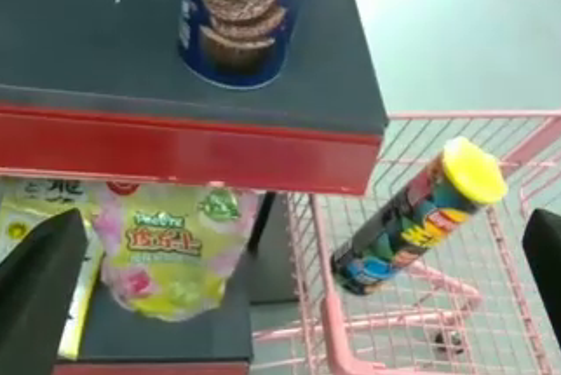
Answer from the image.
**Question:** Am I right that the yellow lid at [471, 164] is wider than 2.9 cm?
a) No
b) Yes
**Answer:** b

